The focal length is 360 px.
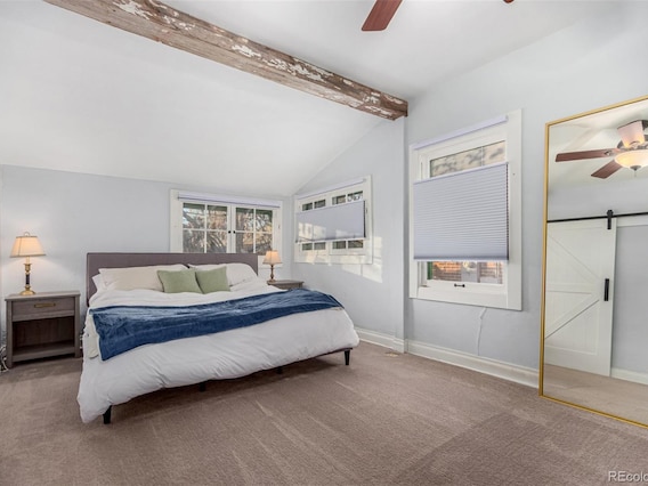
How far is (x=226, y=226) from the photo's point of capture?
511 cm

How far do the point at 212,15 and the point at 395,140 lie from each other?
86.1 inches

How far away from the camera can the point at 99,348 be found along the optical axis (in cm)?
212

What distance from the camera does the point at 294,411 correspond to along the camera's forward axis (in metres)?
2.32

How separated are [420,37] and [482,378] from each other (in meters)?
2.72

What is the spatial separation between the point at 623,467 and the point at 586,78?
2412mm

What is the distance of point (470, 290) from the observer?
10.8ft

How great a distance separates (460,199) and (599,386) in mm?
1699

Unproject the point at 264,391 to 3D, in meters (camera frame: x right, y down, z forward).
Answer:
(-0.44, 1.09, 2.63)

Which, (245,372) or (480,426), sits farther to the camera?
(245,372)

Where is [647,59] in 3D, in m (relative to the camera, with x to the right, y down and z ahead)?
(2.04, -1.15, 2.31)

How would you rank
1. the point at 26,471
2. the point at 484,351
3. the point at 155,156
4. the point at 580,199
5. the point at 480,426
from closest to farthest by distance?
the point at 26,471
the point at 480,426
the point at 580,199
the point at 484,351
the point at 155,156

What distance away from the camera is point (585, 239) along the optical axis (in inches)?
98.1

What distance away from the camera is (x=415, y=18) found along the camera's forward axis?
2.48m

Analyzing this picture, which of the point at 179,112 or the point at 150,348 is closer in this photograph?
the point at 150,348

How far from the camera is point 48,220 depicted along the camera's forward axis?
3.81 m

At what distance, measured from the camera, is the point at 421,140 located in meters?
3.68

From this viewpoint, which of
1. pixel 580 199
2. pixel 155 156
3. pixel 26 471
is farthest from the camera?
pixel 155 156

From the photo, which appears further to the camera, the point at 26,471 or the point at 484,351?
the point at 484,351

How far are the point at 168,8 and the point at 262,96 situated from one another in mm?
1304

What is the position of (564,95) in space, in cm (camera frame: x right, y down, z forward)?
(176, -109, 268)

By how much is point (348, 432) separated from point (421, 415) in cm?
52

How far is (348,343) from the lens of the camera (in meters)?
3.21
